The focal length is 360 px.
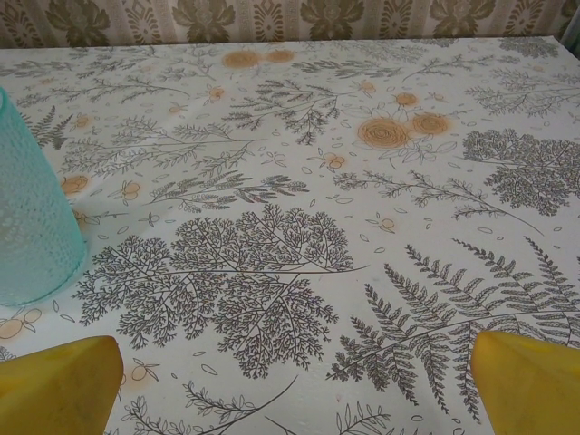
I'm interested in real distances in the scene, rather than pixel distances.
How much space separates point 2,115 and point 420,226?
0.705 ft

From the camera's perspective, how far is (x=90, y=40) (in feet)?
1.33

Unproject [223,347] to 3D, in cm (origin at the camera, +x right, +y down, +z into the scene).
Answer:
(-3.4, 6.4, 17.3)

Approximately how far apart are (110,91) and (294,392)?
0.32m

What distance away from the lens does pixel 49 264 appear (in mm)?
178

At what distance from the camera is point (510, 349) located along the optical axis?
7.9 cm

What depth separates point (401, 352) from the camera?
170 mm

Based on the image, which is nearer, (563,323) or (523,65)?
(563,323)

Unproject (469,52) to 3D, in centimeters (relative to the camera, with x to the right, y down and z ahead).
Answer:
(18.6, -17.4, 36.9)

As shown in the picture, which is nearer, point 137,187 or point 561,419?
point 561,419

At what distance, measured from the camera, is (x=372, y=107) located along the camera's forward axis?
0.31 m

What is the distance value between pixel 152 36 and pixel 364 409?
42.7cm

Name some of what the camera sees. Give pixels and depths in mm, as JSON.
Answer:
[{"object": "pale teal cup", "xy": [27, 217], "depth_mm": 157}]

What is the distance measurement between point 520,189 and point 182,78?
308 millimetres

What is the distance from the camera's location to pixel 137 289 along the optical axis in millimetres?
195

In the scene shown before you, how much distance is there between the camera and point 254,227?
22.2 centimetres

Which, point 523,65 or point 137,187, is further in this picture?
point 523,65

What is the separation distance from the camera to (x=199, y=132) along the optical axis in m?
0.29
